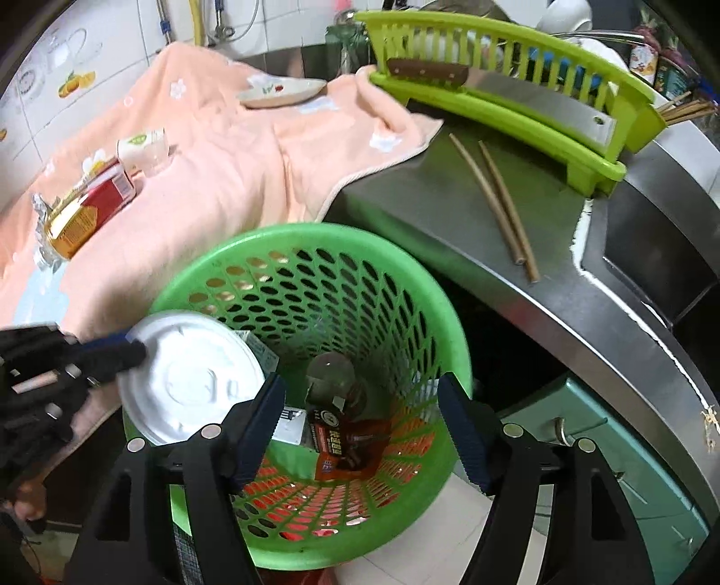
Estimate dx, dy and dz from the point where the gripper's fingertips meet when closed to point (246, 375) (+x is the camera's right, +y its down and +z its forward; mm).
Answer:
(-62, 1, 10)

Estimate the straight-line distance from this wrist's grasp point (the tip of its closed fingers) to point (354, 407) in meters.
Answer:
0.18

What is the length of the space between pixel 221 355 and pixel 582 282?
257 mm

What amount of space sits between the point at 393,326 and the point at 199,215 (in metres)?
0.21

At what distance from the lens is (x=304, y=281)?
28.9 centimetres

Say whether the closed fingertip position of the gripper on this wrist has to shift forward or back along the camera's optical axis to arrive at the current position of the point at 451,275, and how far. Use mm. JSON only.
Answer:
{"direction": "forward", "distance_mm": 72}

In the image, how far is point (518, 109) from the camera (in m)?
0.22

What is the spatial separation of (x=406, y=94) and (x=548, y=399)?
1.383 ft

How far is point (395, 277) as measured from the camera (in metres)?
0.23

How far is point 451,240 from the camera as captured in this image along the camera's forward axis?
19.0cm

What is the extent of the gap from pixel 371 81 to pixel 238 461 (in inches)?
18.19

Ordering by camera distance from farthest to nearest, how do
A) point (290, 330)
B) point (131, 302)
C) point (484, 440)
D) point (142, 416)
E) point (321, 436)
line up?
point (290, 330)
point (321, 436)
point (131, 302)
point (142, 416)
point (484, 440)

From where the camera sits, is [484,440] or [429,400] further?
[429,400]

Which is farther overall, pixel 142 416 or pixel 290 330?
pixel 290 330

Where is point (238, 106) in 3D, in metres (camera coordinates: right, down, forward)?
(-0.229, -0.379, 0.388)

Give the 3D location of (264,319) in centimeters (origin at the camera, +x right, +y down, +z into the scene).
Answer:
(-11.1, 1.5, 31.5)

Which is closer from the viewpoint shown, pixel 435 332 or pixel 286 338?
pixel 435 332

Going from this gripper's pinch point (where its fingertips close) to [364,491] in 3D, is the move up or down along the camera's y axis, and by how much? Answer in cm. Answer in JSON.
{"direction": "down", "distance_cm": 13.4}

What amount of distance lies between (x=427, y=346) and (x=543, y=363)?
0.12 m

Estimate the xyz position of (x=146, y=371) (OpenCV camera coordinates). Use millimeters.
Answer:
(-123, 37, 122)

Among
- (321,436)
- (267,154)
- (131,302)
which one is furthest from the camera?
(321,436)

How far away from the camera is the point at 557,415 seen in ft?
0.65

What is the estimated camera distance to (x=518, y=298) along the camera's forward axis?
0.17 meters

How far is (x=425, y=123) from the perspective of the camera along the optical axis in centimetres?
31.3

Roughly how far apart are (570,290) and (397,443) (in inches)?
8.51

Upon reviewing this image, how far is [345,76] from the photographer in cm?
40.5

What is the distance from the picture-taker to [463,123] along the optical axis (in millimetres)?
334
